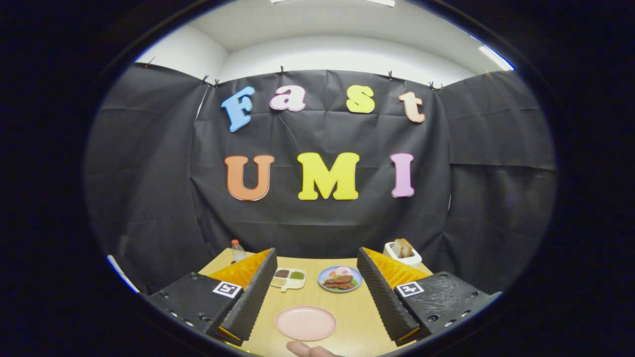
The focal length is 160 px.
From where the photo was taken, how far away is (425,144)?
881 millimetres

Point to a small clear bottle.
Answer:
[238,250]

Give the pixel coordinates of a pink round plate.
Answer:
(305, 323)

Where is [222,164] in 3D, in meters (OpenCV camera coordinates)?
(-0.626, -0.120, 0.857)

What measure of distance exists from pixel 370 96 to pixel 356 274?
3.956ft

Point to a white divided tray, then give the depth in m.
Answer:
(288, 278), 0.568 m

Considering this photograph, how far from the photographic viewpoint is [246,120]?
2.831 feet

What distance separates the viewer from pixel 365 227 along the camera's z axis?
902 millimetres

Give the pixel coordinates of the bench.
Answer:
(347,317)

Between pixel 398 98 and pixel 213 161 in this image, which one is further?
pixel 398 98

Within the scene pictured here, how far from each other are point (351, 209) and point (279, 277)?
1.898 ft

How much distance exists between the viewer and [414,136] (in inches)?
35.32

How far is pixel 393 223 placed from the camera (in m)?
0.91

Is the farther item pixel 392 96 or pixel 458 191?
pixel 392 96

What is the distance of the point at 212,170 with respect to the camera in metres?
0.83

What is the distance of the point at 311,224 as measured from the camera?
2.921ft

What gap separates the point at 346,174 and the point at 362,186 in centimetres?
12.4

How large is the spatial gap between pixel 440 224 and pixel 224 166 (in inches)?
60.10

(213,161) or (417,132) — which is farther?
(417,132)

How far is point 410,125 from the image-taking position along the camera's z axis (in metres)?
0.91

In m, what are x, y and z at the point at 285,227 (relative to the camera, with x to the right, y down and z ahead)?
(-0.210, 0.306, 0.883)
